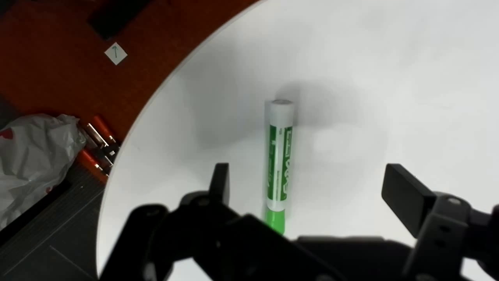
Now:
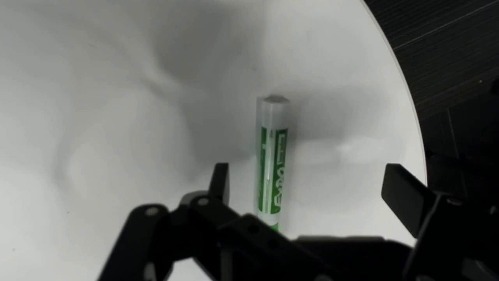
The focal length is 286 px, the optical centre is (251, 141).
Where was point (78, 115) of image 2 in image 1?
[432, 161]
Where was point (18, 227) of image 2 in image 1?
hidden
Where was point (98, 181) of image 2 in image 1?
hidden
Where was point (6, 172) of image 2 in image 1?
[376, 212]
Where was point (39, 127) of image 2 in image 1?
hidden
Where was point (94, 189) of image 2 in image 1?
hidden
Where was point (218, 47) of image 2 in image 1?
out of view
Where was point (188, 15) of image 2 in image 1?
out of view
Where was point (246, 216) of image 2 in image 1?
on the gripper
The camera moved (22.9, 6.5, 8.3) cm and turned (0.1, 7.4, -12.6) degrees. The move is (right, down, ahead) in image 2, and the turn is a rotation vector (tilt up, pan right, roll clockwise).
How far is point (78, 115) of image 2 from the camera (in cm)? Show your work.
Same point in image 1: (432, 161)
Lens distortion: small
Without the rotation = (432, 161) rotated by (-0.1, -7.4, 12.6) degrees = (376, 193)
Shift in x = 376 - 78 = 298 px
Pixels from centre = 376 - 251 = 125 px
Depth = (focal length × move right - pixels from centre × move ahead) / shift = (286 × 22.9 - 125 × 8.3) / 298 = (6549.4 - 1037.5) / 298 = 5511.9 / 298 = 18.5 cm
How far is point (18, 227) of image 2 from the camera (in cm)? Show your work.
Same point in image 1: hidden, so can't triangulate
Estimated depth ≈ 20.7 cm
